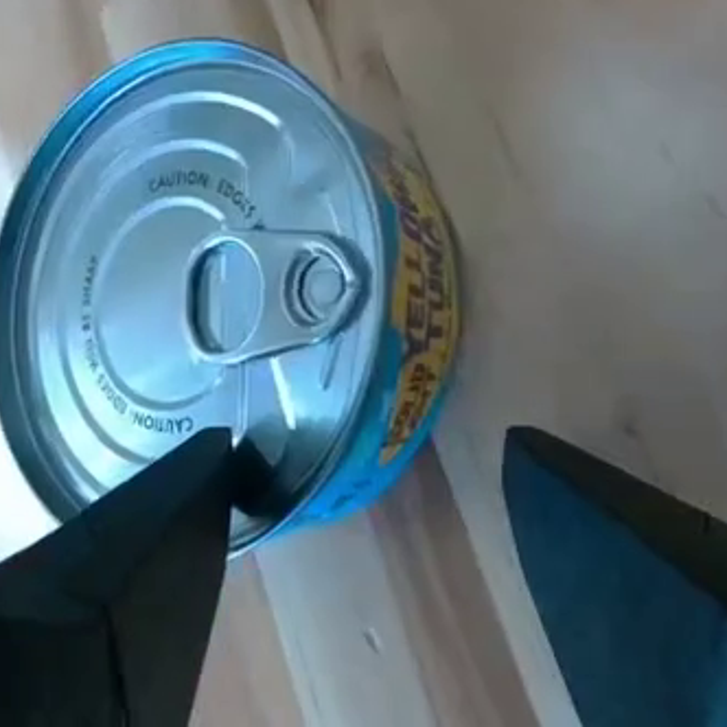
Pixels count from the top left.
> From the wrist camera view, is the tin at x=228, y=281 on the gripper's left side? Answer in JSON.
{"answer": true}
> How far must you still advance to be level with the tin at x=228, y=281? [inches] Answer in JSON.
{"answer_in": 0.4}
